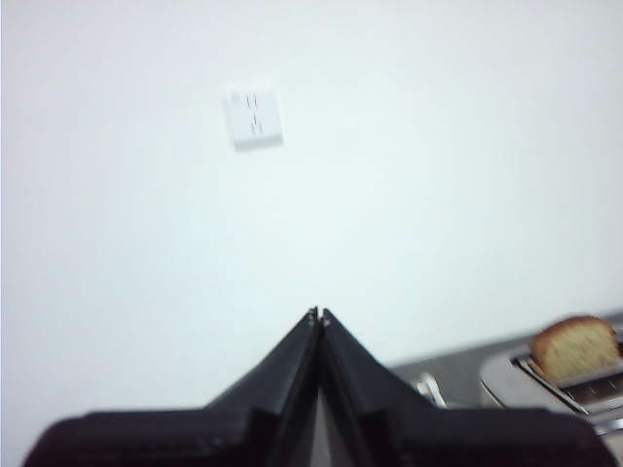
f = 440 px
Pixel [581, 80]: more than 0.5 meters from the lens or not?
yes
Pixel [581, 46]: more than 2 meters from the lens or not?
no
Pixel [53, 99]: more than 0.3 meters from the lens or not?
yes
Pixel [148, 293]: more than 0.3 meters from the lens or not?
yes
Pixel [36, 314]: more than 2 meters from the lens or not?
no
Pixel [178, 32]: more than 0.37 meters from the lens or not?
yes
